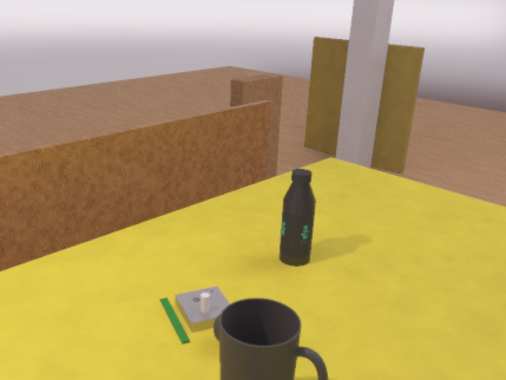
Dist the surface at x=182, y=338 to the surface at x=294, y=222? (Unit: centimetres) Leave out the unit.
25.7

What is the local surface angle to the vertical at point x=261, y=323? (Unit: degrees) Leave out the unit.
2

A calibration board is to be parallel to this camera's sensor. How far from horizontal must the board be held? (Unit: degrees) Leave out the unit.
68

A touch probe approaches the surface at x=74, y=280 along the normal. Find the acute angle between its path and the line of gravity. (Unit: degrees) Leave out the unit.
0

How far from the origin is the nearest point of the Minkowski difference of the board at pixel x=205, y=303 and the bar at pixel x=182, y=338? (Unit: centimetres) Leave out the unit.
0.8

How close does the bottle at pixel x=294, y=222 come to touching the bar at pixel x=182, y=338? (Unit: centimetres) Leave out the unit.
20.5

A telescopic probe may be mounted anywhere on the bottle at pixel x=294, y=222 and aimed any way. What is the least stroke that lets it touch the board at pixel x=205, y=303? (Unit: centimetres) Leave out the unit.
14.1

